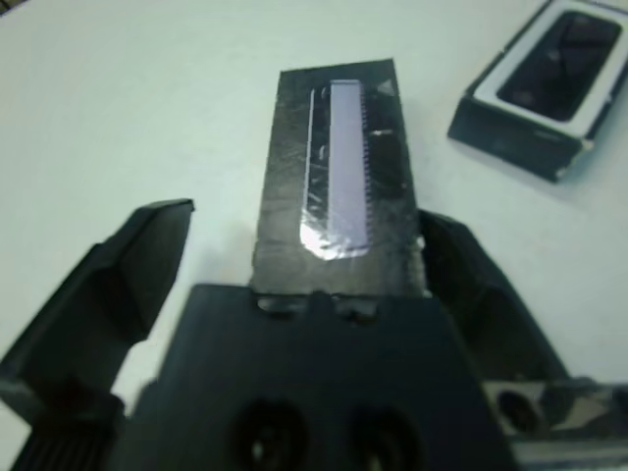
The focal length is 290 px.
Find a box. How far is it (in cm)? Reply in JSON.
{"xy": [535, 108], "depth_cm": 11.7}
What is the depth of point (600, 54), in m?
0.126
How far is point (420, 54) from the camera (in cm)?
17.5
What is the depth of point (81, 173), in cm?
17.0
